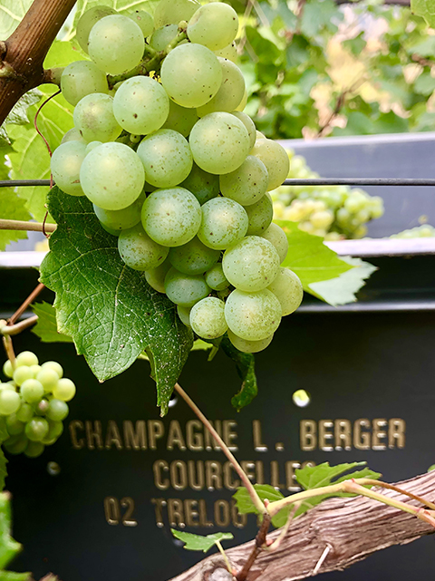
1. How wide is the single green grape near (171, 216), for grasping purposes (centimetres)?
about 1.5 centimetres
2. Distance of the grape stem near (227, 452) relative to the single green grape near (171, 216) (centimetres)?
about 11.7 centimetres
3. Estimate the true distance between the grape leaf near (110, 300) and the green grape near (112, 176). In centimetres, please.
about 3.8 centimetres
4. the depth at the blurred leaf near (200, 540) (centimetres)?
about 26.6 centimetres
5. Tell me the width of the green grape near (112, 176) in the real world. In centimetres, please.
about 1.6 centimetres
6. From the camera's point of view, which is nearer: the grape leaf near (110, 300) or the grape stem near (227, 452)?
the grape leaf
